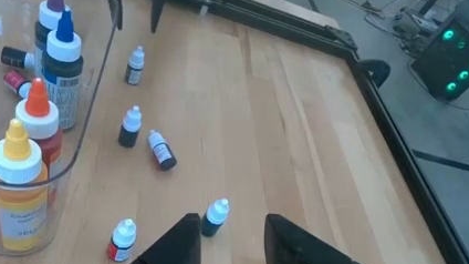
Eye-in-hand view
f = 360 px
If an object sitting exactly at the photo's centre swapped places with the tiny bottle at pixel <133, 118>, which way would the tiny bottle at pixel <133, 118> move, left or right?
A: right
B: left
A
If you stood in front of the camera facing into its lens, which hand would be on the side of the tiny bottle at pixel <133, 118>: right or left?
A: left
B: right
B
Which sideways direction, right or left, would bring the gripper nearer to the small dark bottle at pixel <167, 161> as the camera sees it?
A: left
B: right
A
